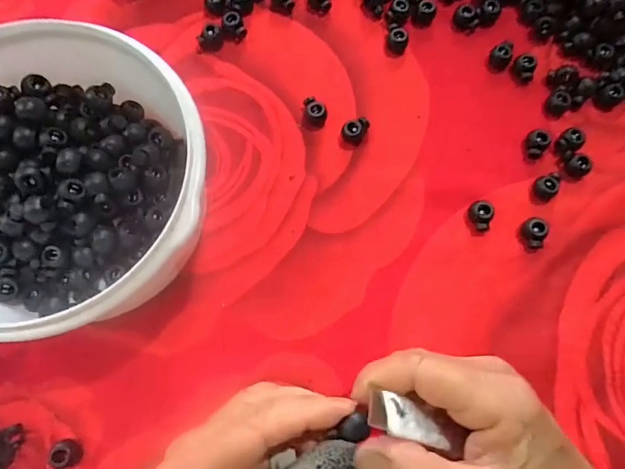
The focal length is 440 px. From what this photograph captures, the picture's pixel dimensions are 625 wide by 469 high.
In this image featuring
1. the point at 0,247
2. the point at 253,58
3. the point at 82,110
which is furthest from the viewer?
the point at 253,58

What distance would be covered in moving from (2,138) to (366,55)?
0.24 metres

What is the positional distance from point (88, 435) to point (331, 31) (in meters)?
0.31

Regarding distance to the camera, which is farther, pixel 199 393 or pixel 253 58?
pixel 253 58

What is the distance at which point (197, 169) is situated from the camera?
8.55 inches

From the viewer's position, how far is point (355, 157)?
0.30 m

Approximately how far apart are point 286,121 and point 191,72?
77 millimetres

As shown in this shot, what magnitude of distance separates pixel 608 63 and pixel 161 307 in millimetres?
345

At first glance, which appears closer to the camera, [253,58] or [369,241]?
[369,241]

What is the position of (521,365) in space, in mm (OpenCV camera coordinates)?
(125, 78, 261)

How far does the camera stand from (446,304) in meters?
0.27

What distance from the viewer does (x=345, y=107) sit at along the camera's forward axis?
30.6 cm

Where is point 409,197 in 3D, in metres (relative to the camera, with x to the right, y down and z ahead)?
(0.064, -0.024, 0.286)

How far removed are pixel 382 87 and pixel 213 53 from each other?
12.4 cm

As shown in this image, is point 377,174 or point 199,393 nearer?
point 199,393

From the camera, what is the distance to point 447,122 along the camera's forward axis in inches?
11.89

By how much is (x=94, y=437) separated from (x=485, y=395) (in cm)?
21.4

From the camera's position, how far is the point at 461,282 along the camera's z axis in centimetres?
27.8

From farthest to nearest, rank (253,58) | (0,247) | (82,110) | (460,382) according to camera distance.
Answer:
(253,58) > (82,110) > (0,247) > (460,382)

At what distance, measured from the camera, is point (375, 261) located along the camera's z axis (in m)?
0.28

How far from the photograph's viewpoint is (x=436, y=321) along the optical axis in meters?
0.27

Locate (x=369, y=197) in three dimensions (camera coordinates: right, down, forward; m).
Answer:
(0.037, -0.025, 0.288)

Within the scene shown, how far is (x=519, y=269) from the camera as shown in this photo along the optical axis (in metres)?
0.28
